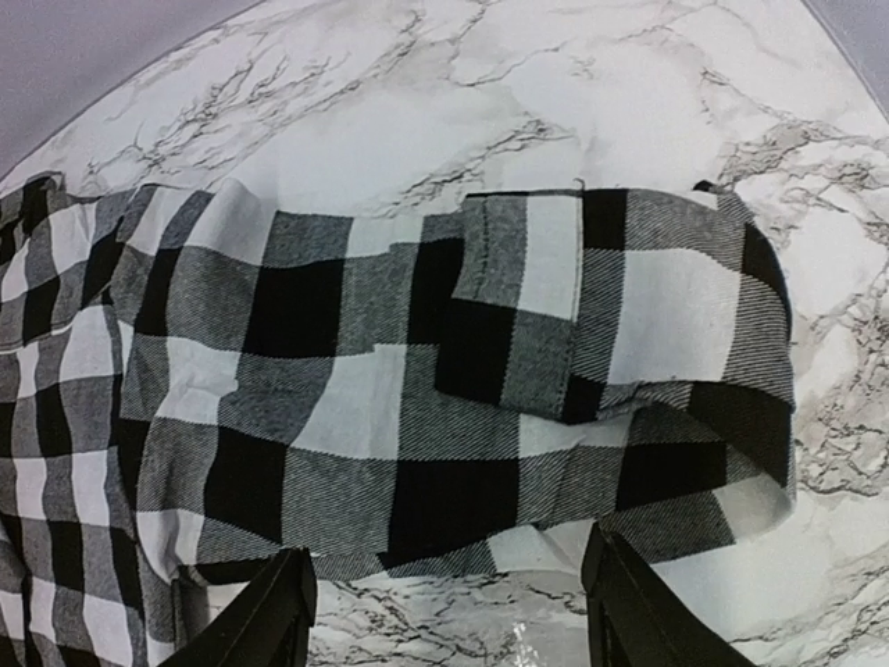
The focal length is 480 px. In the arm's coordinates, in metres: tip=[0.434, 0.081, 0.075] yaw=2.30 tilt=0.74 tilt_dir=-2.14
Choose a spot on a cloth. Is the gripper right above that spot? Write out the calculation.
Cloth: pixel (409, 395)
Spot straight below the gripper: (475, 534)
Offset right in the picture ≈ -0.022 m
Offset up in the picture ≈ 0.046 m
Picture right, in the arm's axes = (cos(yaw), sin(yaw)) = (cos(2.30), sin(2.30)) = (-0.666, 0.746)
Picture up, in the arm's axes = (-sin(yaw), cos(yaw)) = (-0.746, -0.666)
Move = offset right × picture right + offset up × picture up = -0.022 × (-0.666, 0.746) + 0.046 × (-0.746, -0.666) = (-0.020, -0.047) m
Target = tip + move = (0.434, 0.081) + (-0.020, -0.047) = (0.414, 0.034) m
Length of the move = √((-0.020)² + (-0.047)²) = 0.051 m
Lined up (within 0.02 m)? 0.051 ≥ 0.02, so no
